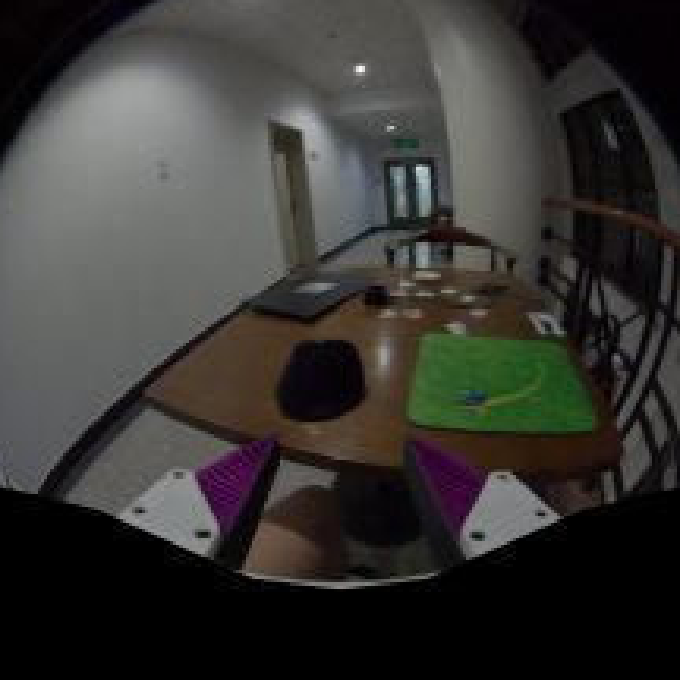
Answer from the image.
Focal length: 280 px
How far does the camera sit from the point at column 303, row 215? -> 3.6 m
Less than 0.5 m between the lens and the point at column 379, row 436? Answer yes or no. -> Yes
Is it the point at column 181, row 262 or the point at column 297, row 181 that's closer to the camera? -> The point at column 181, row 262
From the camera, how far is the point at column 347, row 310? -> 0.5 m
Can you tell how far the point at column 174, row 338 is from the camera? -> 1.8 m
